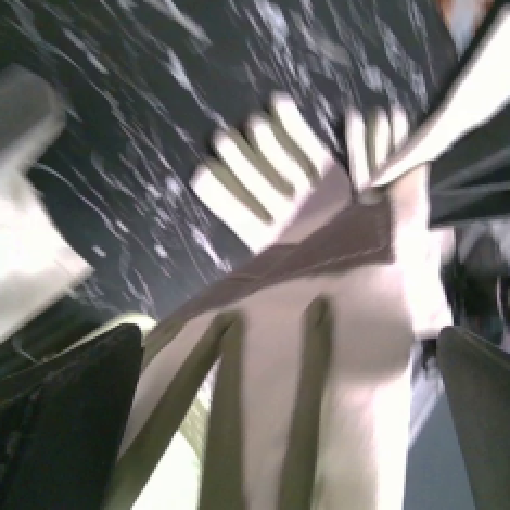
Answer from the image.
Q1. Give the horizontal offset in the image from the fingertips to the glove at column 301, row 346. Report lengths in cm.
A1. Right by 0.4cm.

